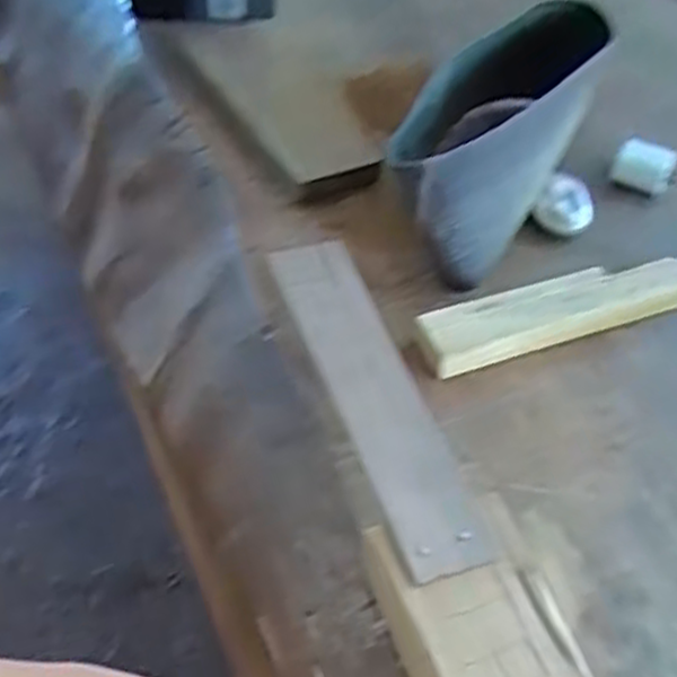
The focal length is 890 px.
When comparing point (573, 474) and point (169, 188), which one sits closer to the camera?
point (573, 474)

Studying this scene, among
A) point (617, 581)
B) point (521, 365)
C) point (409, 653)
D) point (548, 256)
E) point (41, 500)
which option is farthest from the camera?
point (41, 500)

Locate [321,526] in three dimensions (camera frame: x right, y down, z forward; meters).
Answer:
(-0.009, 0.101, 0.480)

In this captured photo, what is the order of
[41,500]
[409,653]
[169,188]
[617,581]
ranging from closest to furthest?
[409,653] < [617,581] < [169,188] < [41,500]

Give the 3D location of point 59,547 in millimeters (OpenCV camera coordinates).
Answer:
(-393, 294, 1266)

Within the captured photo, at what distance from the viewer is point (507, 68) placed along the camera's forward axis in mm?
688

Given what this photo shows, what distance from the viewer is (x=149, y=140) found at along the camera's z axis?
0.754m

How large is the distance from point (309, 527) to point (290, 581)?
1.23 inches

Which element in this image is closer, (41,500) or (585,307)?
(585,307)

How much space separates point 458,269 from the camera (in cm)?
58.6

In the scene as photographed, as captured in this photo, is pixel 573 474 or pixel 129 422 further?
pixel 129 422

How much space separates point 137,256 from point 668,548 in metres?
0.472

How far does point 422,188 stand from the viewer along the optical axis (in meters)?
0.549

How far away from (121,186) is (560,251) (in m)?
0.394

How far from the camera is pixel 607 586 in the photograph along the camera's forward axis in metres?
0.453

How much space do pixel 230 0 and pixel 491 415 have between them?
1.520 ft

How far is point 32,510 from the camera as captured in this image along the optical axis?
1276 mm

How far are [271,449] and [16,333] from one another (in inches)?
46.29

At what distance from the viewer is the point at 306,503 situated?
49.7 cm

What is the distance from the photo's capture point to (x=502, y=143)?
561mm

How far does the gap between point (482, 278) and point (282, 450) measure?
18.4 cm

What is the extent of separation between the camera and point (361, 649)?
1.442 ft

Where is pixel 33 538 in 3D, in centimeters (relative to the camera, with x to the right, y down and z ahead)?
(-43.0, 28.2, 127.1)
